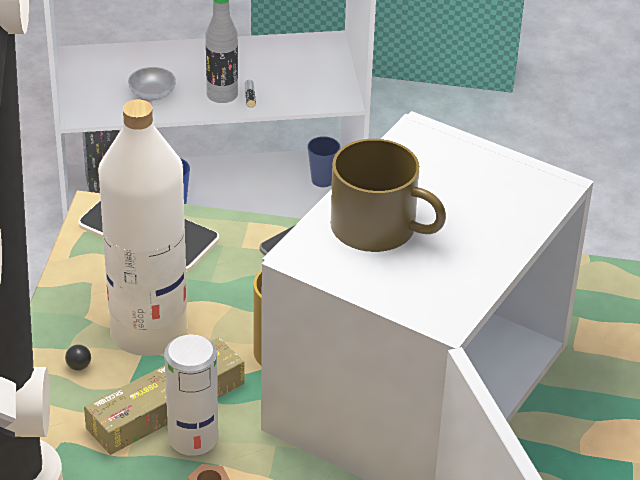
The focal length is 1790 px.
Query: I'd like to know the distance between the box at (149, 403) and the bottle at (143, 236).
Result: 0.18m
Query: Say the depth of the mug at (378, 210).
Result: 1.75m
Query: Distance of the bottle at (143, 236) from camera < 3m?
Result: yes
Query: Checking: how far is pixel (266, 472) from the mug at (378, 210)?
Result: 0.32m
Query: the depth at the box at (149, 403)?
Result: 1.90m
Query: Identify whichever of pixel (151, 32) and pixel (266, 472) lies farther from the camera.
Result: pixel (151, 32)
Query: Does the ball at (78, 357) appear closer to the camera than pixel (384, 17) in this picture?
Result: yes
